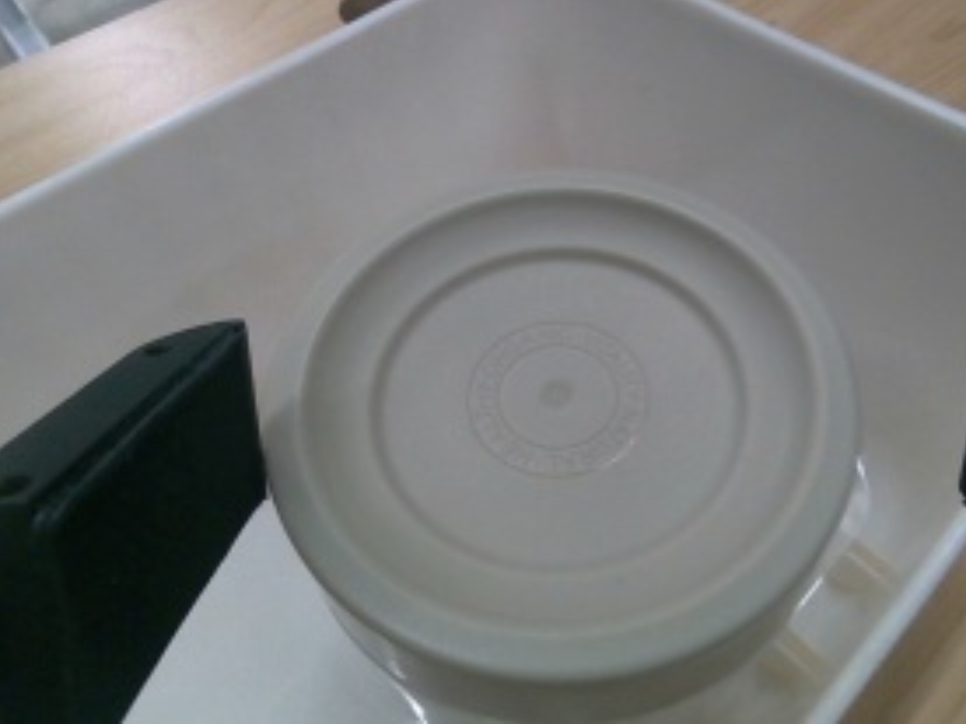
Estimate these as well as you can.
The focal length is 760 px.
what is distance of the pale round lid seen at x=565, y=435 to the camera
around 10.2 centimetres
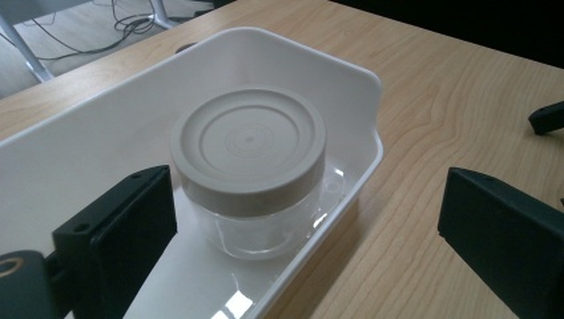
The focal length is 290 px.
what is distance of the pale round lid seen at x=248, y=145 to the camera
around 14.8 centimetres
